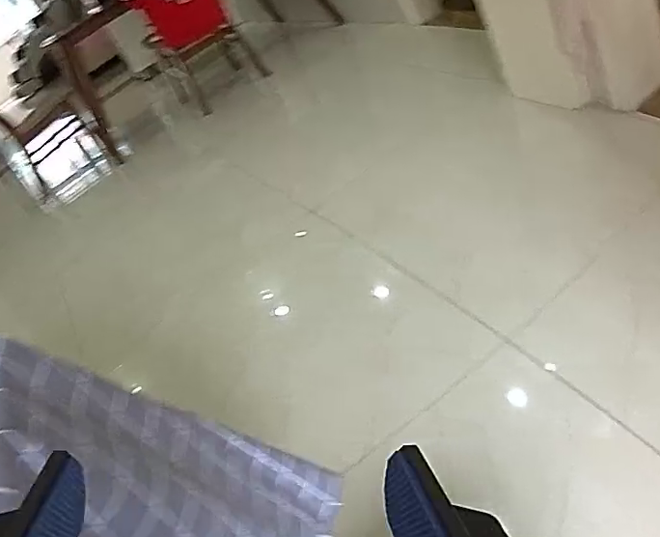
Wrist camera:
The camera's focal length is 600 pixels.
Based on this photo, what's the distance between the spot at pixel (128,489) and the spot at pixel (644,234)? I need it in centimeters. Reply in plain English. It's about 108 cm.
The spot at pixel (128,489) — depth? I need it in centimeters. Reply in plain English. It's about 30 cm away.
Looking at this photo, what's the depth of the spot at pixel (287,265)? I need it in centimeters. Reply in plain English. Its depth is about 147 cm.
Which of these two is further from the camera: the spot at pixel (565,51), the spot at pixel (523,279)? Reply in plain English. Farther: the spot at pixel (565,51)
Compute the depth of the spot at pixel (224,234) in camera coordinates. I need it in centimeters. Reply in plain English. About 173 cm.
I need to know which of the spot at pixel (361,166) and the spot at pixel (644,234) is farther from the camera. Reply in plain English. It would be the spot at pixel (361,166).
